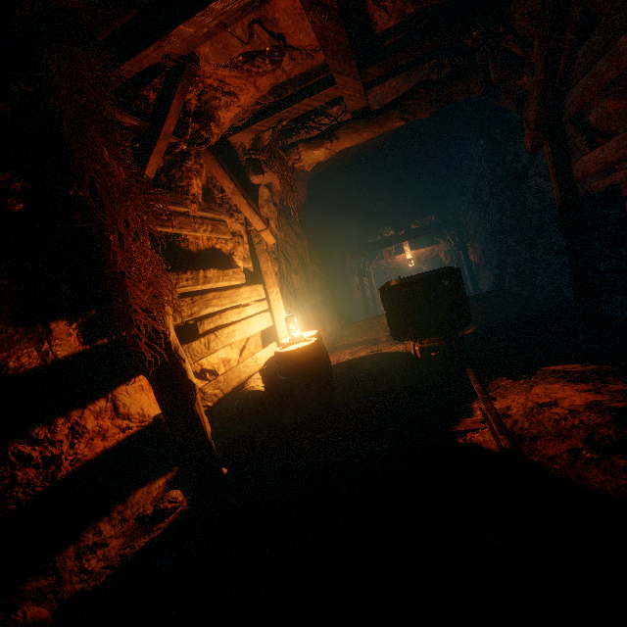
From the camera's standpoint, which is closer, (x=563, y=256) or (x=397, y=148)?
(x=563, y=256)

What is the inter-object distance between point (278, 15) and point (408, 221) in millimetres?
11052

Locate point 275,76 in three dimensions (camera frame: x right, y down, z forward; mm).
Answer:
(-482, -3022, 4004)

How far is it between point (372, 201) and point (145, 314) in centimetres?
991

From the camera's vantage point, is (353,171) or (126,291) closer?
(126,291)

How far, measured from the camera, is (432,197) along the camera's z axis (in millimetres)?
11727

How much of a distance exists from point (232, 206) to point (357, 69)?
2448mm

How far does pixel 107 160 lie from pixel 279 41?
7.78 ft

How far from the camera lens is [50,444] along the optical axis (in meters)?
2.44

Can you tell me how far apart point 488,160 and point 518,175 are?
2426mm

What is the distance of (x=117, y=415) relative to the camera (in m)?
3.03

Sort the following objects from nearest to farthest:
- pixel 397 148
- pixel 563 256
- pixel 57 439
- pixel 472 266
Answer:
pixel 57 439 → pixel 563 256 → pixel 397 148 → pixel 472 266

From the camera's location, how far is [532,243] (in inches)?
267

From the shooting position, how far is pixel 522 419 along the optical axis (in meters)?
2.83

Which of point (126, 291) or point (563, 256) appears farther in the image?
point (563, 256)

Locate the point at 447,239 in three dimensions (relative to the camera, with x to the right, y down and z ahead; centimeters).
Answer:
(612, -338, 1434)

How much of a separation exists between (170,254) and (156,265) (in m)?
1.41

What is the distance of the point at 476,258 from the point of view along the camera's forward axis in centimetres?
1293

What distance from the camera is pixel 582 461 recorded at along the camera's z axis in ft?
7.05

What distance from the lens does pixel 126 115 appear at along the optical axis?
3.04 meters

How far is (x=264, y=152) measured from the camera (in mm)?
4691

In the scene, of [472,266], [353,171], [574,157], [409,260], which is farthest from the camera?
[409,260]

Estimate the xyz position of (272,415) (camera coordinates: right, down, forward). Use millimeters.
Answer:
(-539, 1357, 4156)
